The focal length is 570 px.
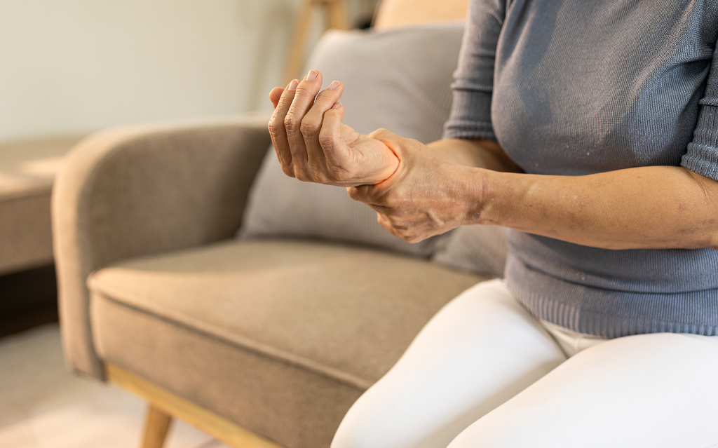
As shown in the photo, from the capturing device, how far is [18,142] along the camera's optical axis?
2.03 m

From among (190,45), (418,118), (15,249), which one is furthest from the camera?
(190,45)

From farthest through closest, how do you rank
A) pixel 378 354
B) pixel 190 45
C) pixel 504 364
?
pixel 190 45, pixel 378 354, pixel 504 364

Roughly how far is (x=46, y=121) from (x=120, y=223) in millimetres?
1409

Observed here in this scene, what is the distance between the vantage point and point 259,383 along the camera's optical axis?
33.8 inches

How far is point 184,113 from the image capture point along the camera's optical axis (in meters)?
2.84

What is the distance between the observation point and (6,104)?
2.15m

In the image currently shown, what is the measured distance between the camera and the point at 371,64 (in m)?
1.23

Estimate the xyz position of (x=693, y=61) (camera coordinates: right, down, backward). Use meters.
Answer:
(0.33, -0.16, -0.57)

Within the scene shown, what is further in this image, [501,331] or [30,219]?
[30,219]

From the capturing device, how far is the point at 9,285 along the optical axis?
6.01 ft

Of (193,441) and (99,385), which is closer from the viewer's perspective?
(193,441)

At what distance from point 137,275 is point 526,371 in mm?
761

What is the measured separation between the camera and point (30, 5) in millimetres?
2193

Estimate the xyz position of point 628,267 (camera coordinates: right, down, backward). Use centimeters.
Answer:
(29, 5, -61)

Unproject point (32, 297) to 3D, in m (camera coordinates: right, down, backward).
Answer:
(-1.06, 0.24, -1.86)

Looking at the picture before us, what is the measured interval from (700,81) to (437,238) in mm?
629

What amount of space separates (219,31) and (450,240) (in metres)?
2.25

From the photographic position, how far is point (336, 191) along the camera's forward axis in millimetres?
1184

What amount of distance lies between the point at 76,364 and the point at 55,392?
268mm

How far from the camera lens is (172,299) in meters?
0.99

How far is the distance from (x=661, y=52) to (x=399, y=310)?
50 centimetres

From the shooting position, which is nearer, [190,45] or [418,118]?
[418,118]
